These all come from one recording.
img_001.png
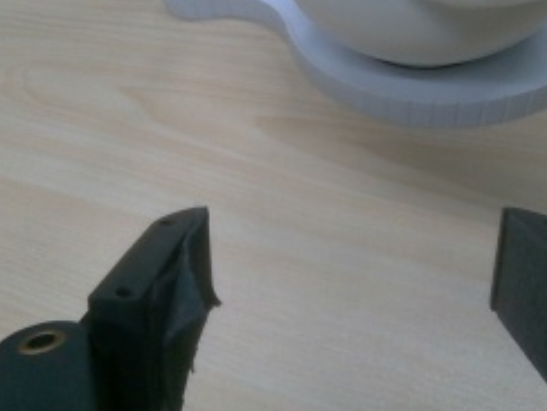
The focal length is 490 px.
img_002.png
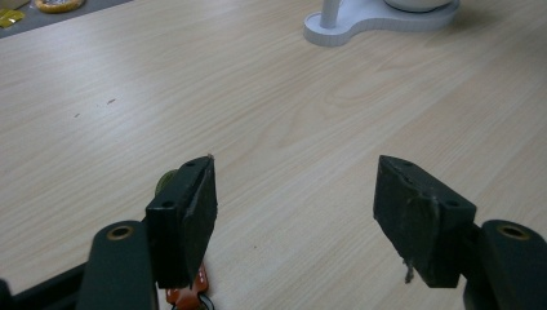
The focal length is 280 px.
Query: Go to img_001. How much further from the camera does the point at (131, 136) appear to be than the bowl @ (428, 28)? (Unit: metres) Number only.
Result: 0.081
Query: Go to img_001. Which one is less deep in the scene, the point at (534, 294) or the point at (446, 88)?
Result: point at (534, 294)
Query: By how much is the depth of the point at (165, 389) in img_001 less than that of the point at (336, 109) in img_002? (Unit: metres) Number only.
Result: 0.198
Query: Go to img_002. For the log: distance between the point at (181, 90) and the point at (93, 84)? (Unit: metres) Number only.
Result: 0.096
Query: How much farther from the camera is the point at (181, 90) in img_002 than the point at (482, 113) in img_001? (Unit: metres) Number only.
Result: 0.083
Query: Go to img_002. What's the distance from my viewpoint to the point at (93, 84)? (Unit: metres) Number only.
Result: 0.294
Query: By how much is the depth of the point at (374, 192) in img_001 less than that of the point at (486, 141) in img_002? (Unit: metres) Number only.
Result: 0.049
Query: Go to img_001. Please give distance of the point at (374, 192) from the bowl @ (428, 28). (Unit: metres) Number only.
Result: 0.067
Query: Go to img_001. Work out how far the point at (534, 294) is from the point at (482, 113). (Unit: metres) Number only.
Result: 0.141
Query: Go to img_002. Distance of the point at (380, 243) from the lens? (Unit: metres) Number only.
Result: 0.193
